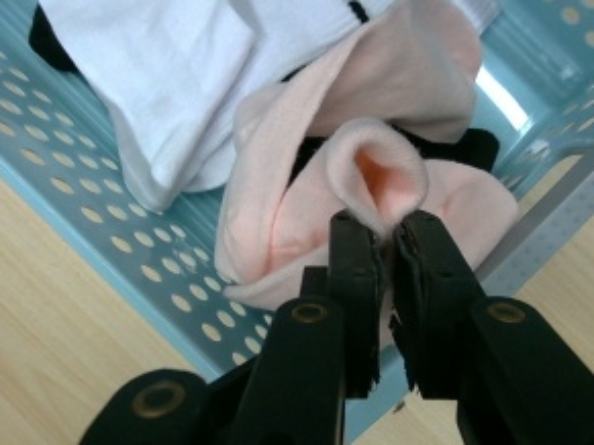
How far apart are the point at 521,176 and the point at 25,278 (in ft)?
0.815

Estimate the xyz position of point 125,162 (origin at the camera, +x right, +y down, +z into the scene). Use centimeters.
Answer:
(-7.6, -2.7, 20.7)

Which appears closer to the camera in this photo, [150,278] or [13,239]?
[150,278]

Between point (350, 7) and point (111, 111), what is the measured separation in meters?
0.122

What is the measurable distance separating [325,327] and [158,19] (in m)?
0.189

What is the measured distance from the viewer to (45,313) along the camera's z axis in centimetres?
24.5

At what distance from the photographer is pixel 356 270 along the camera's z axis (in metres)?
0.081

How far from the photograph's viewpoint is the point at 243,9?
0.666 ft

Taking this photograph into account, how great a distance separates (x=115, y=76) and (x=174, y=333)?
0.131 m

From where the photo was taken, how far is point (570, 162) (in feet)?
0.552

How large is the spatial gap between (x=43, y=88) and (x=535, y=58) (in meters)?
0.240

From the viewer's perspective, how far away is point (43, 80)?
9.20 inches

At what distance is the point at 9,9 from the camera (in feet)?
0.783

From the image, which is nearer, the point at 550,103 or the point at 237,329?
the point at 237,329

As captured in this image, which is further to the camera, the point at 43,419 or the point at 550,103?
the point at 43,419

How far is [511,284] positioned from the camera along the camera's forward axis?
0.441 feet

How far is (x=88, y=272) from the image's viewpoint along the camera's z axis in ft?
0.791

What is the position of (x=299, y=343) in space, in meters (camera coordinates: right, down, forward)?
(0.000, 0.018, 0.066)

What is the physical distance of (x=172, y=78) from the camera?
204 mm

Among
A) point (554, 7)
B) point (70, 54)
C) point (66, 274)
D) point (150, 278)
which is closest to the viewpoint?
point (150, 278)

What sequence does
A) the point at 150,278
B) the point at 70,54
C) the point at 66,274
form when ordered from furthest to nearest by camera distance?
1. the point at 66,274
2. the point at 70,54
3. the point at 150,278

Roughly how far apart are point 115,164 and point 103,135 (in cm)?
2.4

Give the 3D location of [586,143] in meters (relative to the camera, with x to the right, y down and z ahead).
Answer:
(0.102, -0.028, 0.145)
